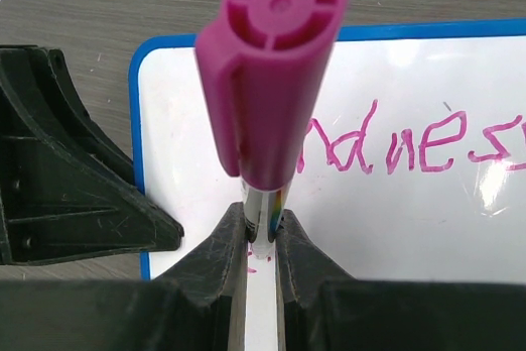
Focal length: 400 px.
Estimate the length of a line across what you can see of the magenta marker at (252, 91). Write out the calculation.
Physical size ≈ 1.5 cm
Endpoints: (200, 76), (312, 110)
Size in the image = √((312 - 200)² + (110 - 76)²) = 117 px
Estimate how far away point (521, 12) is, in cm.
29.3
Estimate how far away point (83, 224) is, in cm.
19.5
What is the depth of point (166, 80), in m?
0.196
